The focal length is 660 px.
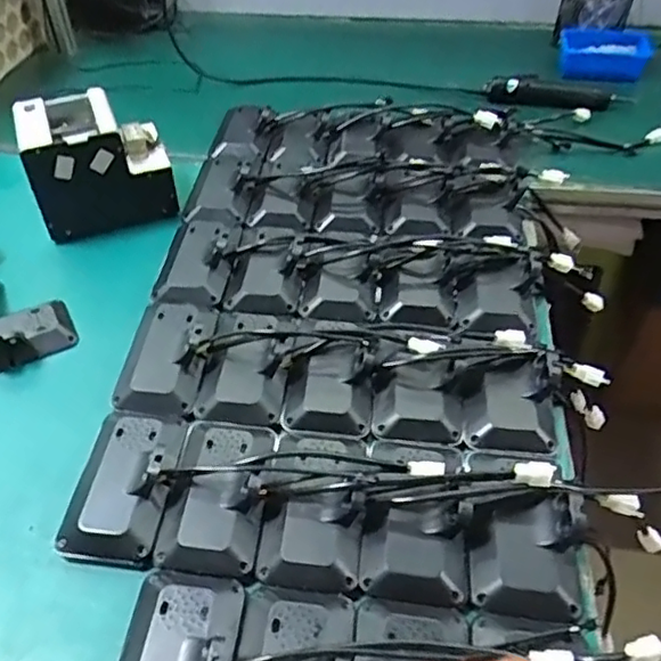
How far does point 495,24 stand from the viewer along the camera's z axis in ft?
4.374

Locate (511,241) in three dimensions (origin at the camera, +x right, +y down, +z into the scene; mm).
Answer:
(218, -108, 820)

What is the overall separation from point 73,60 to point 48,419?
92.5cm

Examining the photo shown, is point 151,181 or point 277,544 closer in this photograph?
point 277,544

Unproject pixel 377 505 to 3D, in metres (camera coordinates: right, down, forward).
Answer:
(0.042, 0.158, 0.595)

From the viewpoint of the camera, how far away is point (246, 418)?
689 mm

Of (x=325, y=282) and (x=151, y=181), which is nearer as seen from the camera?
(x=325, y=282)

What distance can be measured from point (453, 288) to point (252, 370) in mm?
282

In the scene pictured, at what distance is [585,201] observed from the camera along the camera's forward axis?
3.331 feet

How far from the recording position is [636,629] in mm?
1384

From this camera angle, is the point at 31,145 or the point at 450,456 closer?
the point at 450,456

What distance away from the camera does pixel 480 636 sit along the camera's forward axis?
53.4 cm

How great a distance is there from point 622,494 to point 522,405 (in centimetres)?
12.7

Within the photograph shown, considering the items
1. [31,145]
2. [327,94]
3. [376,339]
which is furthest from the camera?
[327,94]

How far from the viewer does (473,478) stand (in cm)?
59.6

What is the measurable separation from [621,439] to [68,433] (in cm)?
118.2

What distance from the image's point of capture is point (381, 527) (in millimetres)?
593

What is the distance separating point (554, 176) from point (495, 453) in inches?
18.04

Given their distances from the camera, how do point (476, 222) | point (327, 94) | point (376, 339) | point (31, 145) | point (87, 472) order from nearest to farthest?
point (87, 472) < point (376, 339) < point (31, 145) < point (476, 222) < point (327, 94)

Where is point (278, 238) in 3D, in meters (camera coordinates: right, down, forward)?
(-0.066, -0.116, 0.842)

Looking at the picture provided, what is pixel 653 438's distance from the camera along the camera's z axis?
145.3 cm

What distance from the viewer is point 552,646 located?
0.519 meters

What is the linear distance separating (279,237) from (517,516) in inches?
17.48
